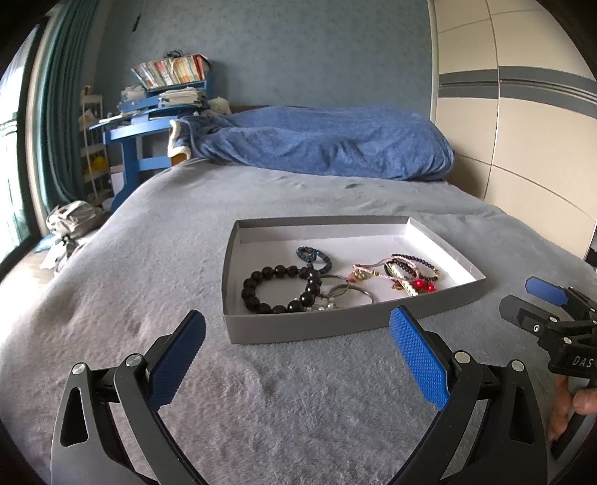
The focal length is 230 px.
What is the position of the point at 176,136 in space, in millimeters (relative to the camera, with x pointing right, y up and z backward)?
(-538, 486, -825)

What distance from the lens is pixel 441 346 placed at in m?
0.071

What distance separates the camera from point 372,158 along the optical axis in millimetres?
970

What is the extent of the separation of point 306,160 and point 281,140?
15.4 centimetres

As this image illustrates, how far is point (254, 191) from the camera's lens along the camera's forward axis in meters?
0.583

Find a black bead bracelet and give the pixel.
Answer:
(278,289)

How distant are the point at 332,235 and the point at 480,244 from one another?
339 mm

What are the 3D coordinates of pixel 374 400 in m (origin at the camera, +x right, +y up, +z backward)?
(0.055, -0.111, -0.133)

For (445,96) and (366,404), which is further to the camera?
(445,96)

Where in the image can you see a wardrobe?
(522, 130)

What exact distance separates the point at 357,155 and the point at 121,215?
3.095 ft

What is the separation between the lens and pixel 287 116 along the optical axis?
3.593ft

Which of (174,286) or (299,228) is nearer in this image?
(174,286)

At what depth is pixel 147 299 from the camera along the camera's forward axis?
209mm

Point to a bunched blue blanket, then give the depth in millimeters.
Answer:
[321,144], 954 millimeters

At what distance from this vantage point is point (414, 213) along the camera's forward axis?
523 millimetres

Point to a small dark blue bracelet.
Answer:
[314, 255]

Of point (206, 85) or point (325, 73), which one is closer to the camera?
point (206, 85)

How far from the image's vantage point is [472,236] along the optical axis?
0.411 m

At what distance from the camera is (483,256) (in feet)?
1.088

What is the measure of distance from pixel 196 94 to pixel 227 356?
4.351ft

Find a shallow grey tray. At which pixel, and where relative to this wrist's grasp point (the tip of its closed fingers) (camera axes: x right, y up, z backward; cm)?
(306,327), offset (0.6, -3.0, -4.5)
